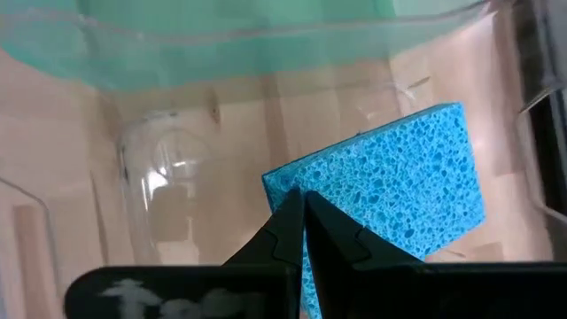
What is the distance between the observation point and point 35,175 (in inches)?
6.98

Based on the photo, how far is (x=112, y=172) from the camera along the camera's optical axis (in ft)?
0.61

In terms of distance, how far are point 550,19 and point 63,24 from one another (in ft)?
1.36

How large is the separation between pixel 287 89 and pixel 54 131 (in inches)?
6.17

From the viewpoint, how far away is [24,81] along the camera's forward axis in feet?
0.59

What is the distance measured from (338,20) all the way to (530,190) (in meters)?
0.23

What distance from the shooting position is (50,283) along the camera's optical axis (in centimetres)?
17.5

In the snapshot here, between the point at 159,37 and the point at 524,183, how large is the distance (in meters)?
0.33

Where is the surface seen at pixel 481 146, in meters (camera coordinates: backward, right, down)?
(-0.254, 0.178, -0.012)

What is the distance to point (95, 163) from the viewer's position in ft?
0.61

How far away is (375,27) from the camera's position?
0.770 ft

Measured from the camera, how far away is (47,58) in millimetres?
183

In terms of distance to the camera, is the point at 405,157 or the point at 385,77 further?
the point at 385,77

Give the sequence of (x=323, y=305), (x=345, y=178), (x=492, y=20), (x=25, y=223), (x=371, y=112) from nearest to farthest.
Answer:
(x=323, y=305)
(x=345, y=178)
(x=25, y=223)
(x=371, y=112)
(x=492, y=20)

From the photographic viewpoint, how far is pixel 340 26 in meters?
0.23

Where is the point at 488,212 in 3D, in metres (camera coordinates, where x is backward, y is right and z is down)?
(-0.251, 0.182, 0.046)

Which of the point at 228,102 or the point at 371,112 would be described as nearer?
the point at 228,102

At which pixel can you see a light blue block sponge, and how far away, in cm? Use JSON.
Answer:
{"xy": [400, 191], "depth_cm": 15.1}
